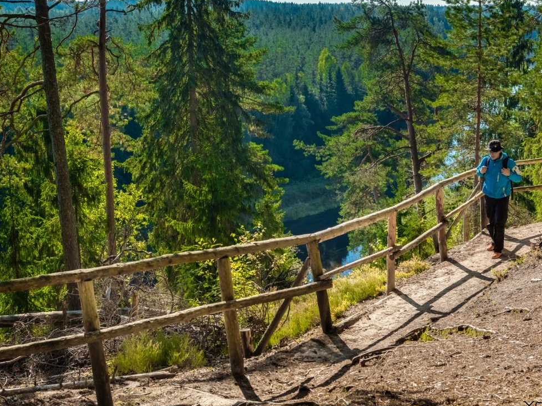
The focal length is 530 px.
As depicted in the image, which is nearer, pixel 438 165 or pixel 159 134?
pixel 159 134

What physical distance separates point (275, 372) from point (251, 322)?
2006mm

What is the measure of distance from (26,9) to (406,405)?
950cm

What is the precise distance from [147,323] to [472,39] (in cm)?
2069

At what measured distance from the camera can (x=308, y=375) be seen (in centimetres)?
549

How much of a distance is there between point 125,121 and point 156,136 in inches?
85.4

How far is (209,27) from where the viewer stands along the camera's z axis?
2252 cm

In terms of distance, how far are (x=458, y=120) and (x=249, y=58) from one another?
10934 mm

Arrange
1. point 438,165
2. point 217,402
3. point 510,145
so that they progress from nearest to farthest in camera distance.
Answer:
point 217,402, point 510,145, point 438,165

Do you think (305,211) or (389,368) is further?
(305,211)

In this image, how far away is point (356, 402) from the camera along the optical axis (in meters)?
4.13

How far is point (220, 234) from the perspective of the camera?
786 inches

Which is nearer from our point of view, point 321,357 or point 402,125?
point 321,357

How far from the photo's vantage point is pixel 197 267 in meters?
15.7

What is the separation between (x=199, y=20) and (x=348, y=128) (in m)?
15.1

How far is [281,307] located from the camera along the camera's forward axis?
20.5ft

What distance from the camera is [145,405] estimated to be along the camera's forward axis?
4.77 meters

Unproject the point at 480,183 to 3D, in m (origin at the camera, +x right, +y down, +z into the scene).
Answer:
(3.89, -0.36, 9.86)

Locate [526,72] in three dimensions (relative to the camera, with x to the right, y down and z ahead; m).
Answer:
(14.39, -7.38, 29.82)

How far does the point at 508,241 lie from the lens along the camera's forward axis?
9.57 m

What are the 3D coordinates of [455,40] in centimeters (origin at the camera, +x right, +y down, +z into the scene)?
(771, -679, 2219)

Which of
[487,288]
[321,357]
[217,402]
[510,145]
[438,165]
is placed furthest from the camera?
[438,165]

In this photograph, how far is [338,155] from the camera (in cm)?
3288
